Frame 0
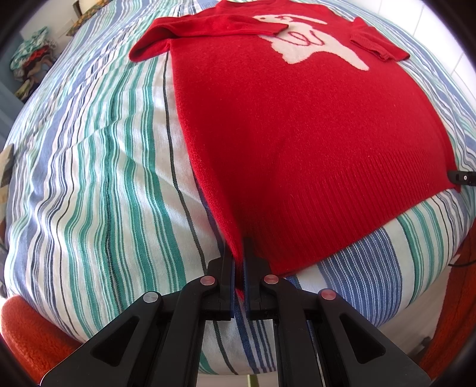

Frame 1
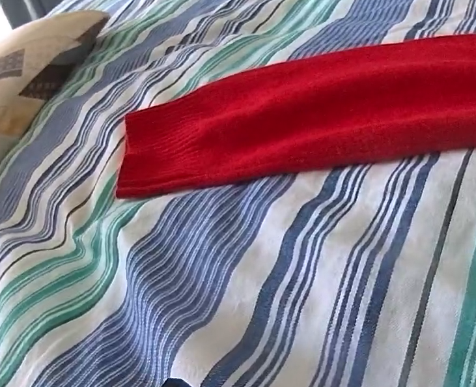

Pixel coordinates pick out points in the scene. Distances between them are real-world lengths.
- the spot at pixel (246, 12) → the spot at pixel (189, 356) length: 30.7 centimetres
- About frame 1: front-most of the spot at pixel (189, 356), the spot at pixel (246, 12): The spot at pixel (189, 356)
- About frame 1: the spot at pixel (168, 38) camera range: 34.9 centimetres
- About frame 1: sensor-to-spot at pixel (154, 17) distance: 41.3 centimetres
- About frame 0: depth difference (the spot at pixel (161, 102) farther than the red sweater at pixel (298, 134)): 2.3 centimetres
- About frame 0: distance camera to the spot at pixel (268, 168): 10.4 centimetres
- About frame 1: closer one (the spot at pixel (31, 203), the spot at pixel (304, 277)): The spot at pixel (304, 277)
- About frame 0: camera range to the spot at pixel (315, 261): 8.9 centimetres
